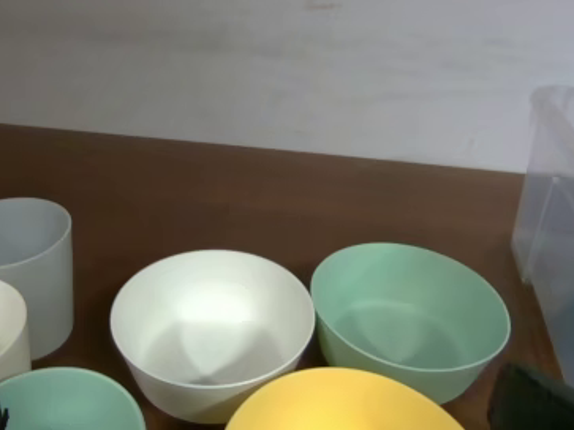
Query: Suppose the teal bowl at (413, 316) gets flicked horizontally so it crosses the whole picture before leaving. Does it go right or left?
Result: left
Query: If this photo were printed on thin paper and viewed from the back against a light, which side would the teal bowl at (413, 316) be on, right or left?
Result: left
